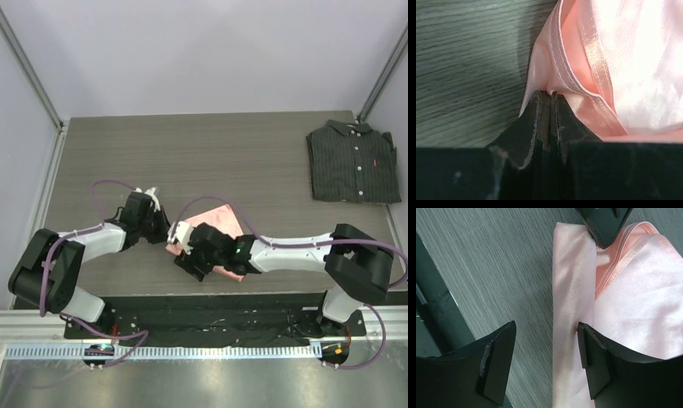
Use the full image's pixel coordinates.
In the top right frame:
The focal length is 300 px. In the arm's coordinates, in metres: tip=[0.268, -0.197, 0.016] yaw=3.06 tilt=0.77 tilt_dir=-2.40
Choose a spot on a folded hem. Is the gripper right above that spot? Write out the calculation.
Folded hem: pixel (597, 61)
Going straight down, the gripper lands at: (541, 93)
Error right in the image ~ 0.035 m
Error up in the image ~ 0.012 m
Image right, in the arm's axes = (cos(yaw), sin(yaw)) = (cos(3.06), sin(3.06)) = (-0.997, 0.082)
Image up, in the arm's axes = (-sin(yaw), cos(yaw)) = (-0.082, -0.997)
Move = error right * image right + error up * image up = 0.035 * (-0.997, 0.082) + 0.012 * (-0.082, -0.997) = (-0.036, -0.009) m
Target = tip + move = (0.268, -0.197) + (-0.036, -0.009) = (0.232, -0.206) m
Distance to move = sqrt((-0.036)**2 + (-0.009)**2) = 0.037 m
Lined up (within 0.02 m)? 0.037 >= 0.02, so no
